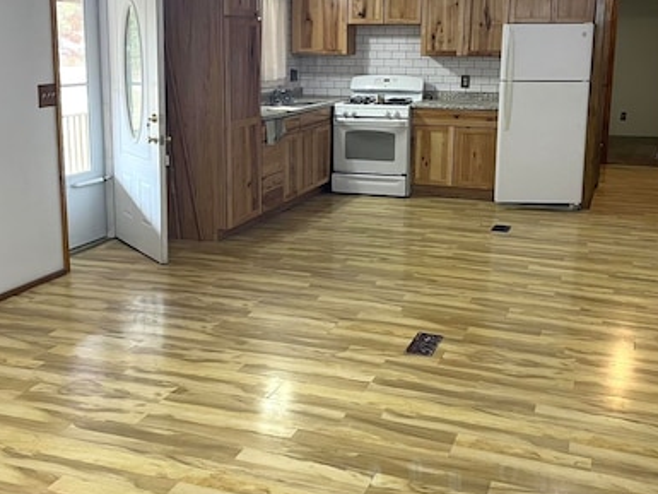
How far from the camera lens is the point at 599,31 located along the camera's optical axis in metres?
6.97

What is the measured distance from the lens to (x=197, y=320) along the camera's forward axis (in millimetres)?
4335

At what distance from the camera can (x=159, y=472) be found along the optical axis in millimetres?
2831

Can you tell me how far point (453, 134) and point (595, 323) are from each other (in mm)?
3610

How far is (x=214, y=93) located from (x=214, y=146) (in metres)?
0.38

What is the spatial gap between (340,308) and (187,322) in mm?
849

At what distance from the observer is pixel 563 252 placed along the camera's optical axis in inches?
230

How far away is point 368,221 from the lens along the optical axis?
679cm

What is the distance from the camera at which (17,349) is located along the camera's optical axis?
390cm

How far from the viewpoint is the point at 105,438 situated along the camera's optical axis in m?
3.06

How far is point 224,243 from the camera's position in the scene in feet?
19.7

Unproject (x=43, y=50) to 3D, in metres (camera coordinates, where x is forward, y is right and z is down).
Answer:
(4.71, -1.66, -1.14)

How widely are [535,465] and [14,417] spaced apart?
197 cm

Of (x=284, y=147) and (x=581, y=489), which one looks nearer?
(x=581, y=489)

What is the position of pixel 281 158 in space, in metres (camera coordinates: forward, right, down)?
(6.80, -0.40, -0.74)

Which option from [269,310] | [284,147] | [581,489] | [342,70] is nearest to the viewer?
[581,489]

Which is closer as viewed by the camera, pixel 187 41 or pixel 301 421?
pixel 301 421

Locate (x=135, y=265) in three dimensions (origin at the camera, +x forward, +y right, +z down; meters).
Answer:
(5.36, -1.26, 0.12)

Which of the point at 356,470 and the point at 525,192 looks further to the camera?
the point at 525,192

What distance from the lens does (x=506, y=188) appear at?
24.0ft

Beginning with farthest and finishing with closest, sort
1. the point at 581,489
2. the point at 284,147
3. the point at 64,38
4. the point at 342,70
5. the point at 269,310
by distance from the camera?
1. the point at 342,70
2. the point at 284,147
3. the point at 64,38
4. the point at 269,310
5. the point at 581,489

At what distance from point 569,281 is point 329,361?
202cm

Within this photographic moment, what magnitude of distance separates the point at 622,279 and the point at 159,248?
2967 mm
